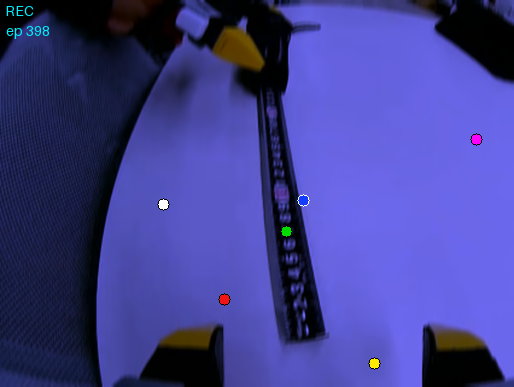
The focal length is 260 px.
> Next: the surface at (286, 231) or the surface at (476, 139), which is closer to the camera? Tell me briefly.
The surface at (286, 231), by the look of it.
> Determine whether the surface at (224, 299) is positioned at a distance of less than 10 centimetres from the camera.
No.
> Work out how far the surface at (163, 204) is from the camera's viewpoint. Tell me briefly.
I'd say 21.1 centimetres.
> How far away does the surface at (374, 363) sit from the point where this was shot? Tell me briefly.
About 12.1 centimetres from the camera.
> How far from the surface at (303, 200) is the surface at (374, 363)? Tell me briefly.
The distance is about 12.9 centimetres.
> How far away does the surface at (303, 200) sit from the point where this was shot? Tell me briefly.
That's 19.4 centimetres.
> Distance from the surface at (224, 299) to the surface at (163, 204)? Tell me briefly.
It comes to 9.8 centimetres.
